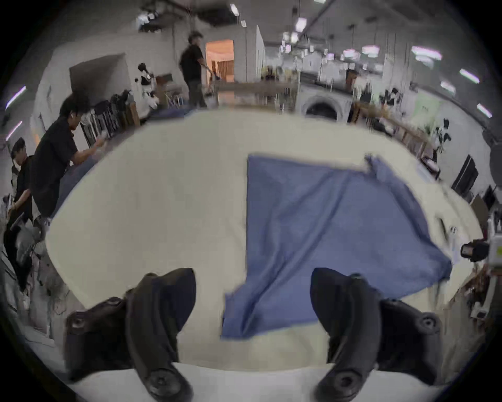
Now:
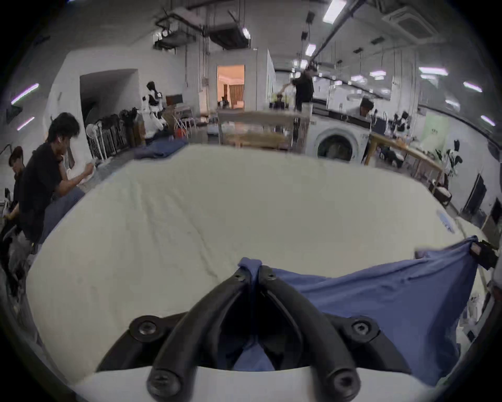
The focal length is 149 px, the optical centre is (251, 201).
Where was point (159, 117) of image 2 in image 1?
[152, 96]
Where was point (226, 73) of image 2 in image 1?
[215, 49]
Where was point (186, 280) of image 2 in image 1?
[222, 168]
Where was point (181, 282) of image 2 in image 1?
[219, 169]
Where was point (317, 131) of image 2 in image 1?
[304, 98]
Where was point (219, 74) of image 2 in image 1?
[208, 51]
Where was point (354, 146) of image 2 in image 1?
[338, 112]
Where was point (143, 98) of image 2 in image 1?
[136, 80]
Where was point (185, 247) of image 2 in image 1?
[218, 155]
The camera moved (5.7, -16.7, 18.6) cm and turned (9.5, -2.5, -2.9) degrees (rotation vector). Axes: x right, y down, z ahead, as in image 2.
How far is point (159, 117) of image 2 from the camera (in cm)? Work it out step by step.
Same point in image 1: (152, 96)
Lens distortion: too large to triangulate
Depth ≈ 263.9 cm
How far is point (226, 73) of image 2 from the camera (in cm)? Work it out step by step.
Same point in image 1: (215, 49)
Lens distortion: too large to triangulate
Depth ≈ 441.0 cm
